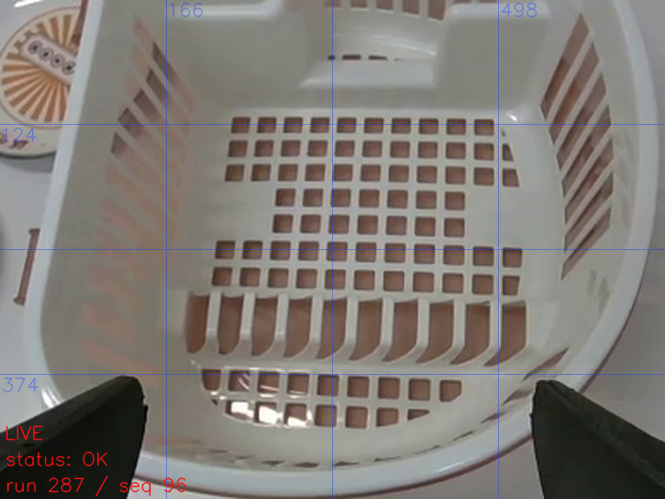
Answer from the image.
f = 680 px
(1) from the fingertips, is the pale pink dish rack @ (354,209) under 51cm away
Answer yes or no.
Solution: Yes
